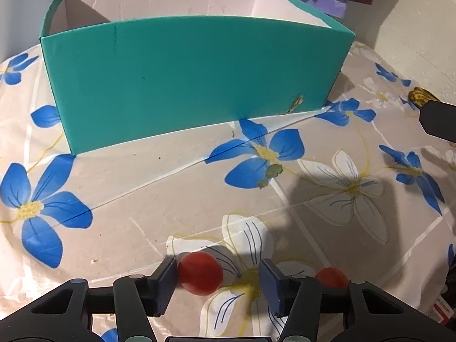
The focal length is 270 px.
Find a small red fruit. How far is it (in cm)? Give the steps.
Pixel: (199, 269)
Edge pixels: (200, 251), (200, 295)
Apparent span = 295 - 251 = 44 px
Physical span ~ 2.6 cm
Depth = focal length * physical span / apparent span = 270 * 2.6 / 44 = 16.0 cm
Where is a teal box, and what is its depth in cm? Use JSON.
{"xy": [143, 57], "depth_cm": 16.2}
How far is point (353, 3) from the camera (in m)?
0.474
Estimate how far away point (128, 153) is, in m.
0.215
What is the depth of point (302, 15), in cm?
26.7
